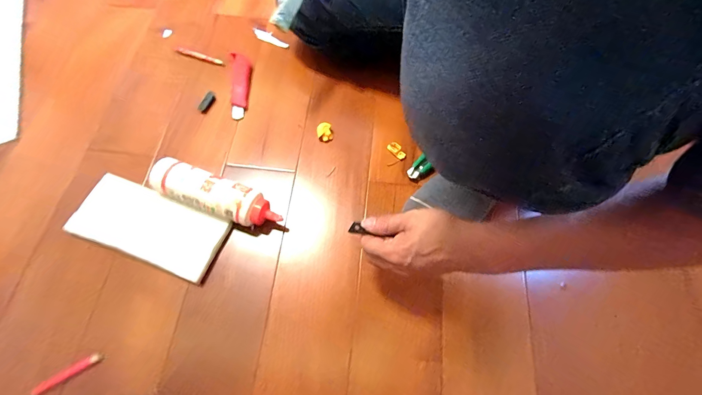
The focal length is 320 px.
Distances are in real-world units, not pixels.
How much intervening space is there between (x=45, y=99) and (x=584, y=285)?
1034 millimetres

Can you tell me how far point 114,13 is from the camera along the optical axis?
2.451 feet

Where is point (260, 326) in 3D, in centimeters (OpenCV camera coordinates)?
(-13.0, 18.6, 46.3)

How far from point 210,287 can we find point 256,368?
13.6 centimetres

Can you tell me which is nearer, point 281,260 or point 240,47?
point 281,260

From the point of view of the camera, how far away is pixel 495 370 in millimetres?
475

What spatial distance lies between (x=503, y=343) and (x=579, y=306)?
0.413ft

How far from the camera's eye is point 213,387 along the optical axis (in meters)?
0.431

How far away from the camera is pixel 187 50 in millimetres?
675

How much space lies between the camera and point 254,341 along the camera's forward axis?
0.455 metres

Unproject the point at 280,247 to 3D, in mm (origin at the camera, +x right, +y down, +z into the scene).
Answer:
(-111, 78, 511)

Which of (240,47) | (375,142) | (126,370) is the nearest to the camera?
(126,370)

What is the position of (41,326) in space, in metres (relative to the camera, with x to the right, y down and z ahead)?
(-0.428, 0.178, 0.446)

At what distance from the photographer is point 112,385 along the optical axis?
0.434 metres

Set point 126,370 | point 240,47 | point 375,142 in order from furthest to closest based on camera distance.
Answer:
point 240,47, point 375,142, point 126,370

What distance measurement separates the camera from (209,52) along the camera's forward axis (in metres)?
0.681

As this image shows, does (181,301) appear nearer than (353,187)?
Yes

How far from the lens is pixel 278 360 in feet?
1.466

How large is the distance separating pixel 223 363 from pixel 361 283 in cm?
21.8

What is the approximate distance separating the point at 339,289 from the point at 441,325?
15.5 centimetres

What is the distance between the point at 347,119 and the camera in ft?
2.038

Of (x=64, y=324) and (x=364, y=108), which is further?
(x=364, y=108)

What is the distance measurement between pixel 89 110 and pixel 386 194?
2.039 ft
